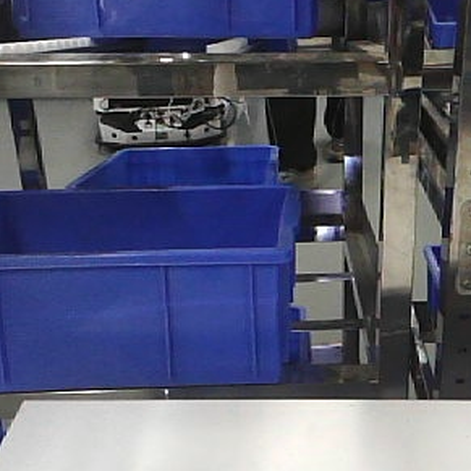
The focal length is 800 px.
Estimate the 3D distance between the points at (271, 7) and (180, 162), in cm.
52.9
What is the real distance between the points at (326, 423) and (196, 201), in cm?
51.2
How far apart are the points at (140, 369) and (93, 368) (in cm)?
5.5
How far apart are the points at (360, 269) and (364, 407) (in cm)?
60.6
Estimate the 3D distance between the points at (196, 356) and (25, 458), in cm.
22.5
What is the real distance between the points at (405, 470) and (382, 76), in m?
0.40
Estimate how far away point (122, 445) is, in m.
0.80
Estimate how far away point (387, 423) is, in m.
0.83
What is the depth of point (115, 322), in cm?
92.5
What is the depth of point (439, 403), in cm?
85.1
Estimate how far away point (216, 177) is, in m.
1.66
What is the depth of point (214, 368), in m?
0.95
